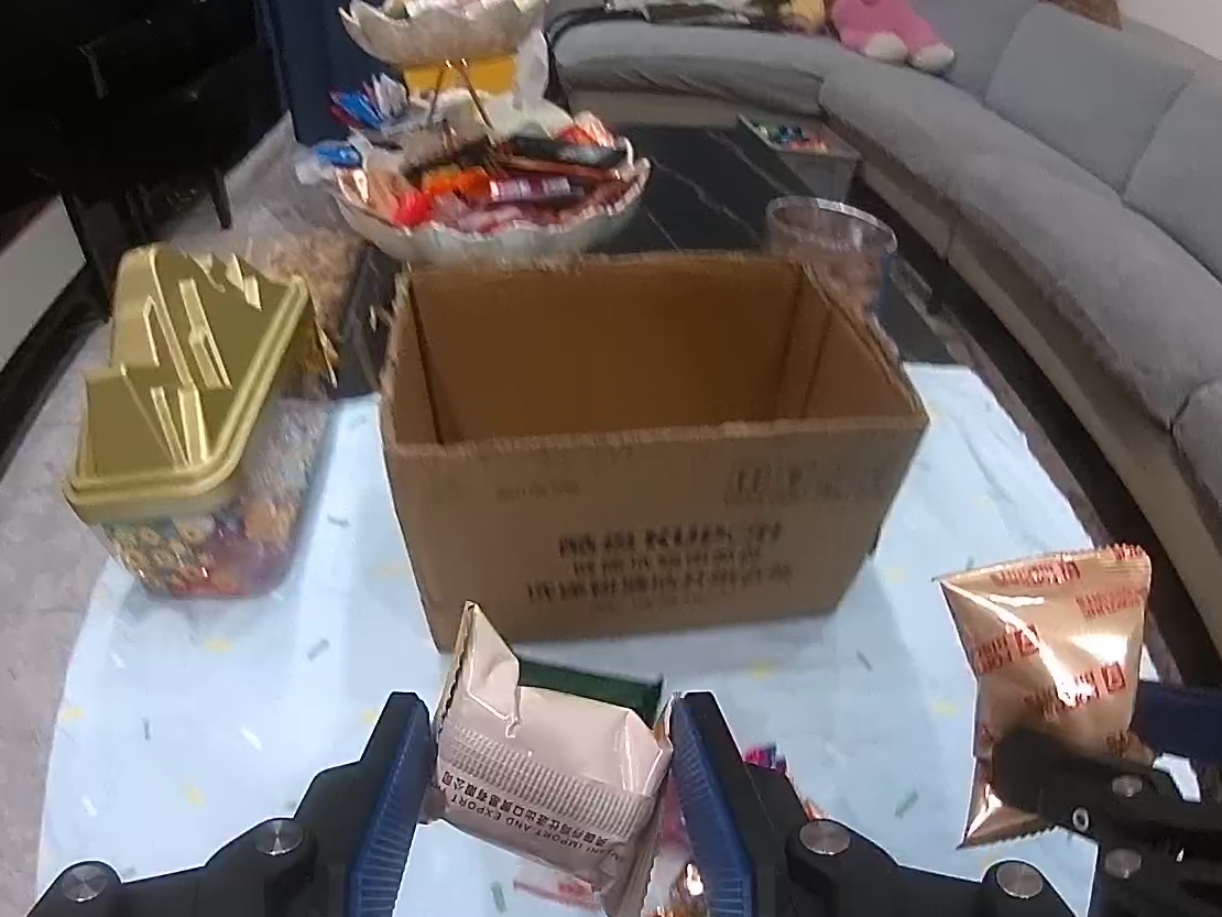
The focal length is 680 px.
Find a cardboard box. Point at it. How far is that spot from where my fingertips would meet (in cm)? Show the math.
Where the fingertips would meet: pixel (548, 715), depth ~ 13.1 cm
Cardboard box: pixel (657, 439), depth ~ 25.2 cm
Ahead = object depth - fingertip depth = 25.2 - 13.1 = 12.1 cm
Right of the fingertips ~ 4.1 cm
Down from the fingertips ~ -7.2 cm
Total distance = sqrt(ahead**2 + right**2 + down**2) = sqrt(12.1**2 + 4.1**2 + (-7.2)**2) = 14.7 cm
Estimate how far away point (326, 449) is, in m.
0.47
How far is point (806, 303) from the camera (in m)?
0.36
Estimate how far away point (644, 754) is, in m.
0.12
